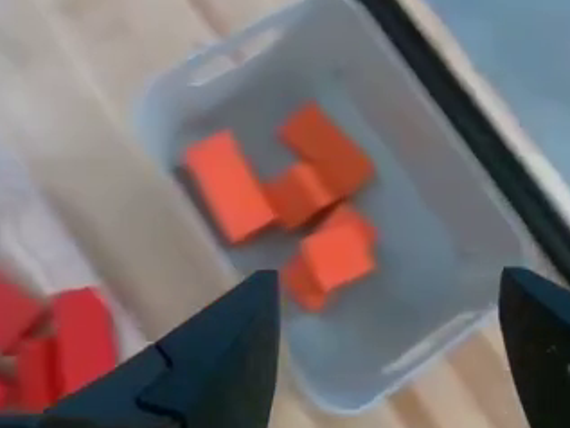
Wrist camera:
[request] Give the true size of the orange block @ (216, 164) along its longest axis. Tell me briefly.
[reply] Roughly 6.3cm at its longest.
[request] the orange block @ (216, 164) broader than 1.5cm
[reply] Yes
